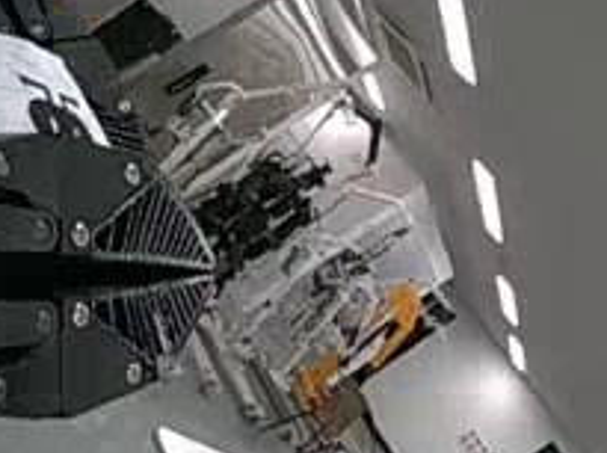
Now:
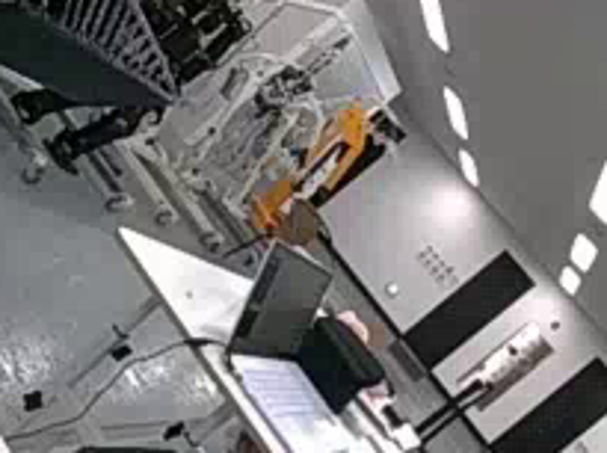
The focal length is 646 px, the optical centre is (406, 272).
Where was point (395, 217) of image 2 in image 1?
[439, 399]
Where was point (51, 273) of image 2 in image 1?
[85, 444]
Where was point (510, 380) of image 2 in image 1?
out of view
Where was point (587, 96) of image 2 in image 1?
out of view
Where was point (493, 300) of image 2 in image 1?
out of view
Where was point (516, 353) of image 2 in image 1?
out of view
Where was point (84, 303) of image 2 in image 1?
out of view
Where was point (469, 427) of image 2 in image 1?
out of view
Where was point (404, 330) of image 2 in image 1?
out of view
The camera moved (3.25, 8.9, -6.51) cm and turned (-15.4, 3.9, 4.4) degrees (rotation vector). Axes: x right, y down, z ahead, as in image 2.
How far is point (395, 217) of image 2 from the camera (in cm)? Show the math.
Match in image 1: (439, 399)
Lens distortion: small
With the camera's turn undone = (439, 399) rotated by (15.4, -3.9, -4.4) degrees = (397, 223)
Shift in y = 223 - 217 = 6 px, too small to triangulate
Estimated depth ≈ 889.6 cm
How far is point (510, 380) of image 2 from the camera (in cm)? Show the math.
Match in image 1: out of view, so can't triangulate
Estimated depth ≈ 904.1 cm
